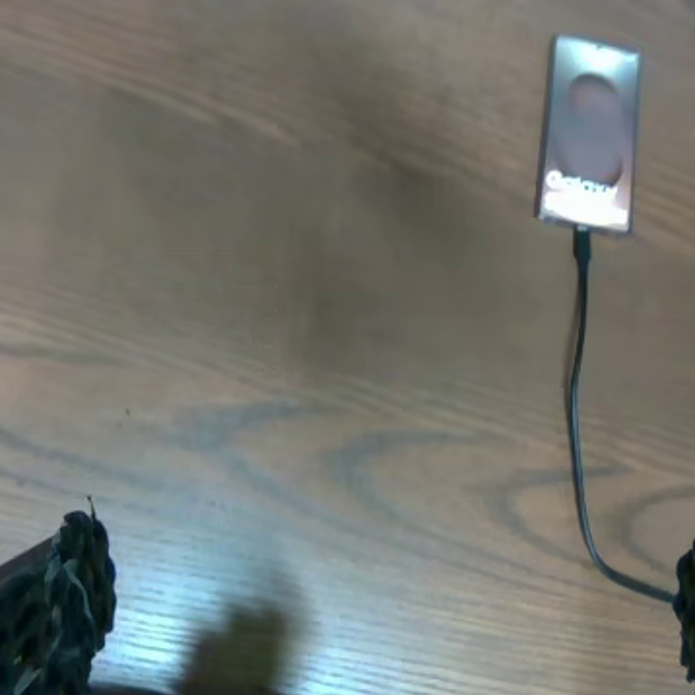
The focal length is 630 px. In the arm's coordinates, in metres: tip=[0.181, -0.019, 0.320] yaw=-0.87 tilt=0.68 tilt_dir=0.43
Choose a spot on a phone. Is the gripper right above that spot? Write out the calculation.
Phone: pixel (585, 183)
Spot straight below the gripper: (298, 497)
Gap right in the image ≈ 0.210 m
Gap up in the image ≈ 0.238 m
Image right, in the arm's axes = (cos(yaw), sin(yaw)) = (cos(-0.87), sin(-0.87)) = (0.645, -0.764)
Image up, in the arm's axes = (-sin(yaw), cos(yaw)) = (0.764, 0.645)
Move = gap right × image right + gap up × image up = 0.210 × (0.645, -0.764) + 0.238 × (0.764, 0.645) = (0.317, -0.007) m
New position = tip + move = (0.181, -0.019) + (0.317, -0.007) = (0.498, -0.026) m
Distance to move = √(0.317² + (-0.007)²) = 0.317 m
Lined up (within 0.02 m)? 0.317 ≥ 0.02, so no
